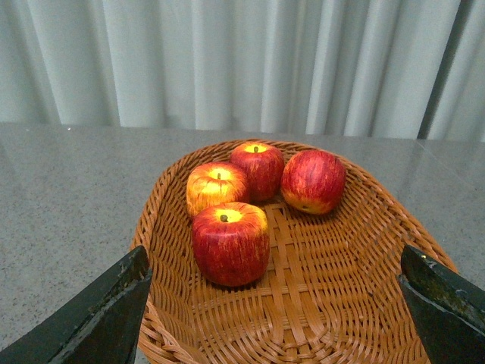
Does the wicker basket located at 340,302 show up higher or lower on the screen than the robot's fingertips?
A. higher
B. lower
B
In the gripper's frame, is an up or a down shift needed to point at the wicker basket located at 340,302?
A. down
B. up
A
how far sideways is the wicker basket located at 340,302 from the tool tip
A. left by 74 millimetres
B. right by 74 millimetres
B
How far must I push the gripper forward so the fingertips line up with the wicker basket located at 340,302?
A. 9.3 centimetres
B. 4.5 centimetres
A
